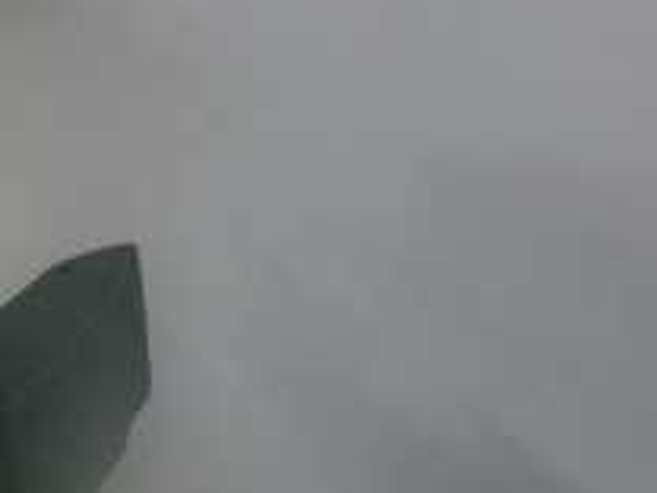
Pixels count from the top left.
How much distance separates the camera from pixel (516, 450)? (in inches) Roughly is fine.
Around 6 inches

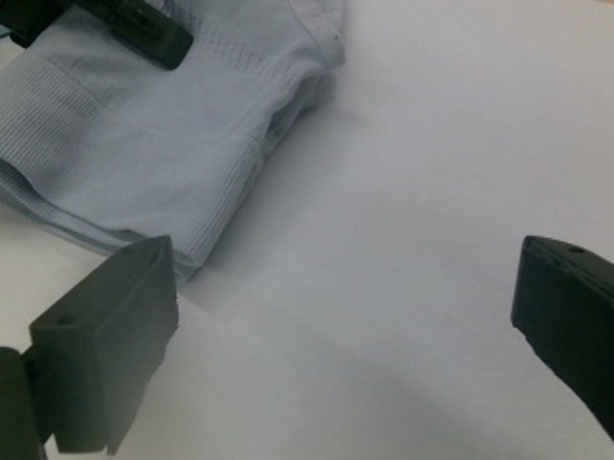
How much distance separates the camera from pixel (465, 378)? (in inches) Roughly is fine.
Around 6 inches

